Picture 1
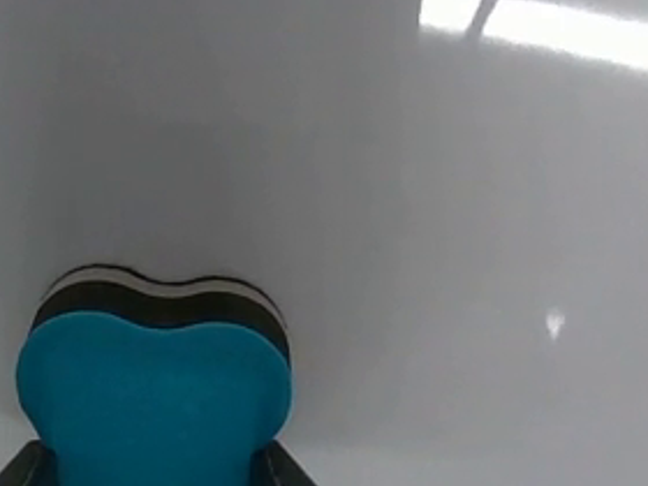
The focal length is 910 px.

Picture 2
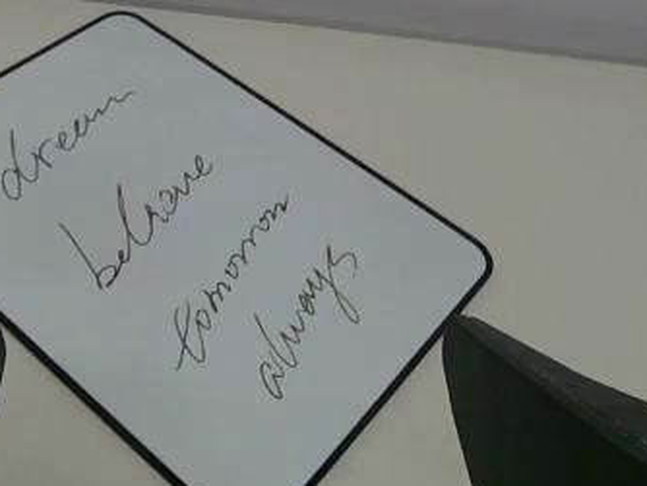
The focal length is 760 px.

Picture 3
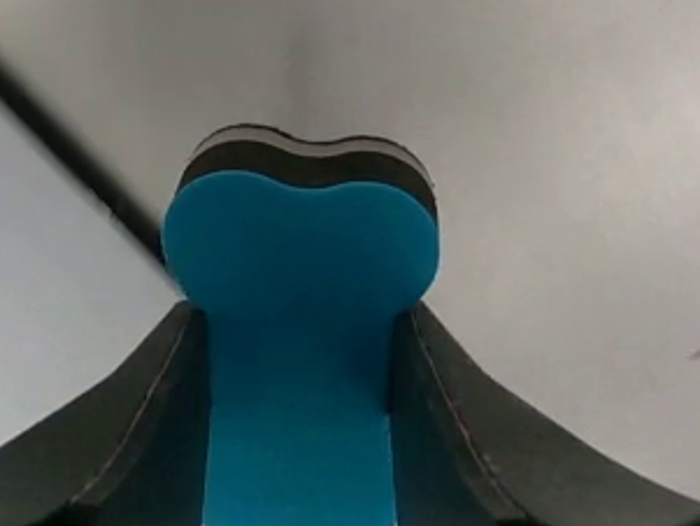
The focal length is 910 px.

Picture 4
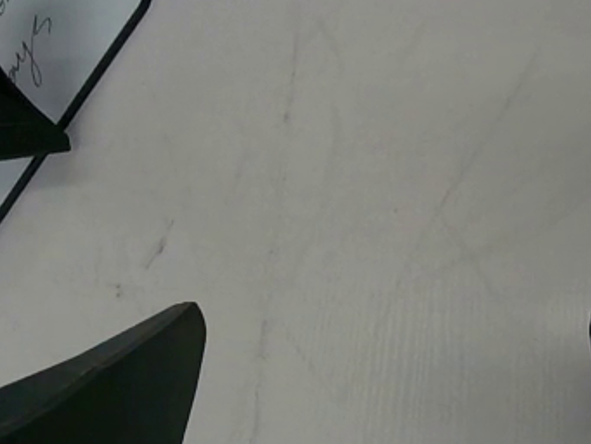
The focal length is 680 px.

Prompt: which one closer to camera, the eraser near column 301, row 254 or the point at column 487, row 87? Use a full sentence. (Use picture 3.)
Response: Between the point at column 487, row 87 and the eraser near column 301, row 254, the nearer to the camera turns out to be the eraser near column 301, row 254.

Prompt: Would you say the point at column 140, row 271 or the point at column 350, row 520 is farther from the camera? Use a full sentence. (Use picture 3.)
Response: As for the point at column 140, row 271 and the point at column 350, row 520, the farther away is the point at column 140, row 271.

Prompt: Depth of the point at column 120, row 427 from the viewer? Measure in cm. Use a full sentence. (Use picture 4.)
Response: From where the picture was taken, the point at column 120, row 427 is about 11 centimetres away.

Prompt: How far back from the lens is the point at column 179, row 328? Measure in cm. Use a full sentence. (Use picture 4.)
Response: The camera depth at the point at column 179, row 328 is 14 centimetres.

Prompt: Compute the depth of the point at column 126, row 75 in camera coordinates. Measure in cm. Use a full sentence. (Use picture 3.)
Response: The point at column 126, row 75 is at a depth of 20 centimetres.

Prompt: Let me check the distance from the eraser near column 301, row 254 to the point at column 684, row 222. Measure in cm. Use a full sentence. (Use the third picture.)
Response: From the eraser near column 301, row 254 to the point at column 684, row 222 it is 11 centimetres.

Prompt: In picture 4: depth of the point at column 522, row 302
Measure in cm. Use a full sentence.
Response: Relative to the camera, the point at column 522, row 302 sits at a depth of 34 centimetres.

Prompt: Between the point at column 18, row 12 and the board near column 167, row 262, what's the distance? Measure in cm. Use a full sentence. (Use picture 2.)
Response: The vector from the point at column 18, row 12 to the board near column 167, row 262 has a length of 32 centimetres.

